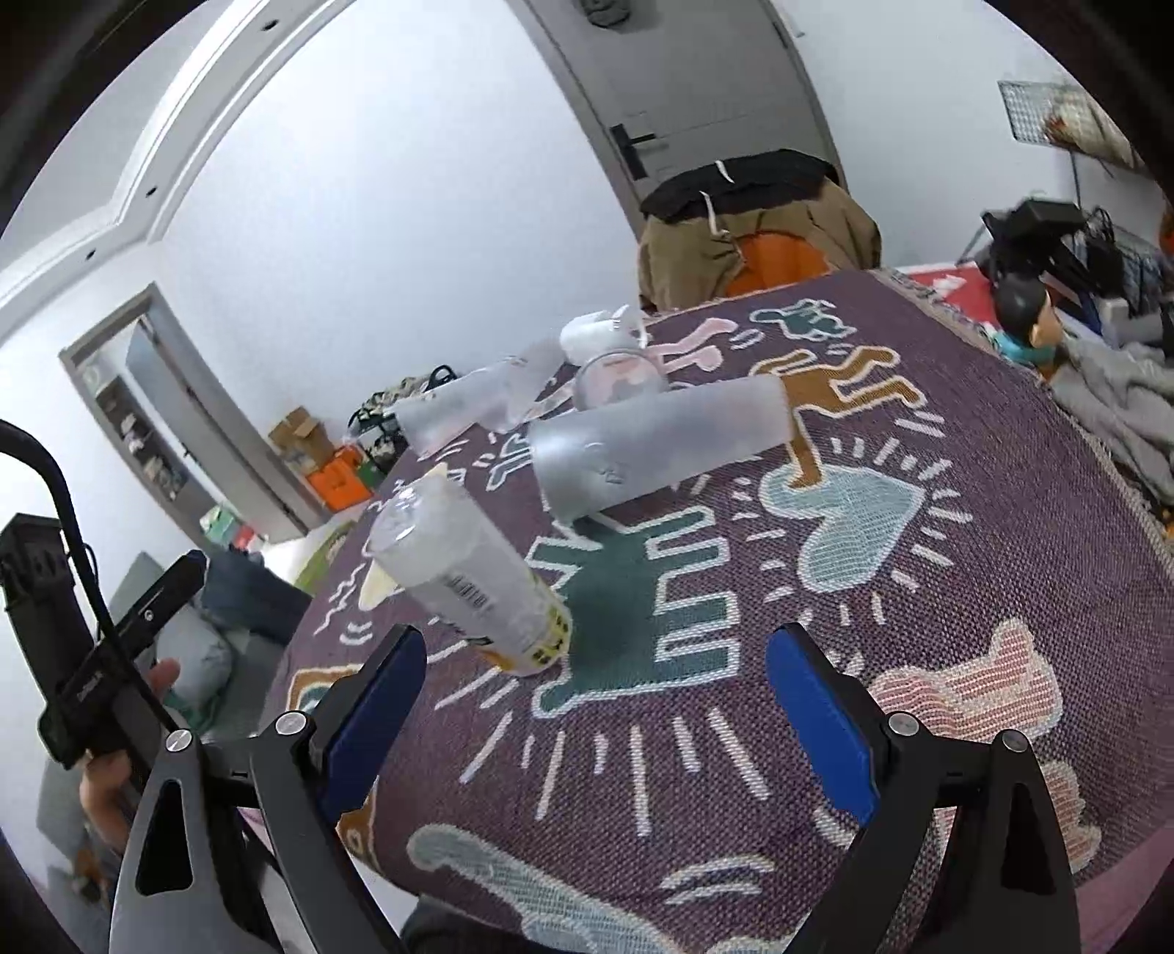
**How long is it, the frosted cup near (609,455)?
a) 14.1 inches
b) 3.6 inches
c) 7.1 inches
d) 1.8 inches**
c)

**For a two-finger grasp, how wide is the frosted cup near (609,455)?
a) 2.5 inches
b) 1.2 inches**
a)

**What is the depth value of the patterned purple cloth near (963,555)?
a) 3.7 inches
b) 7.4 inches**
b)

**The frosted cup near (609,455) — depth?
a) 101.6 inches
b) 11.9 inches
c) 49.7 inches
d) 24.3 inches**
b)

